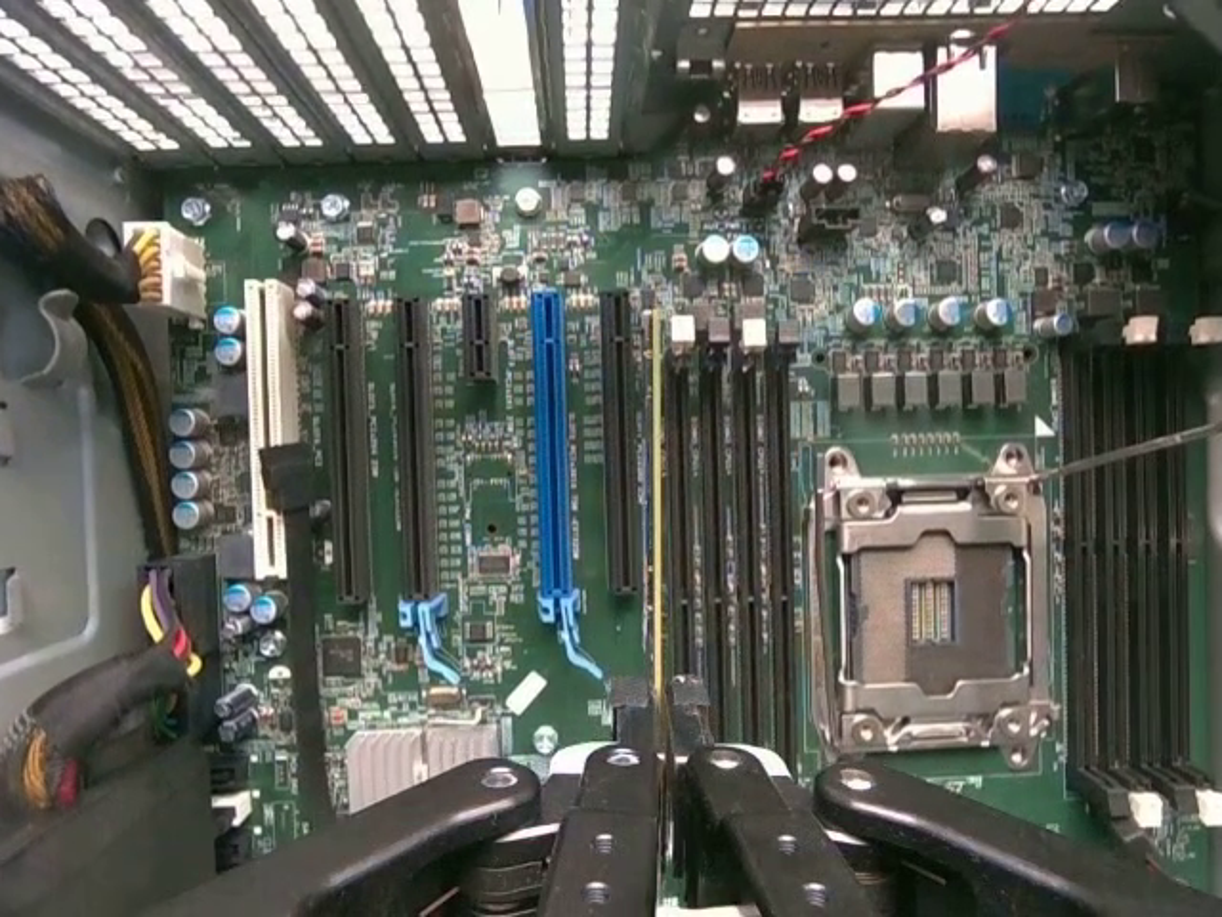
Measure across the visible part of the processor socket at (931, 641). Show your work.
Physical size ≈ 8.5 cm
Opposite edges: (927, 477), (935, 748)
Size in pixels = √((935 − 927)² + (748 − 477)²) = 271 px
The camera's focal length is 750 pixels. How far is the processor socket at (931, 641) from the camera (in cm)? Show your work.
Depth = focal length × physical size / size in pixels = 750 × 8.5 / 271 = 23.5 cm
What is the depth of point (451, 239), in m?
0.231
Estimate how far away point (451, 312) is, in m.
0.231
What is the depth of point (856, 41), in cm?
20.5
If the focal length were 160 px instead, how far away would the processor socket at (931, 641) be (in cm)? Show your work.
Depth = focal length × physical size / size in pixels = 160 × 8.5 / 271 = 5.0 cm
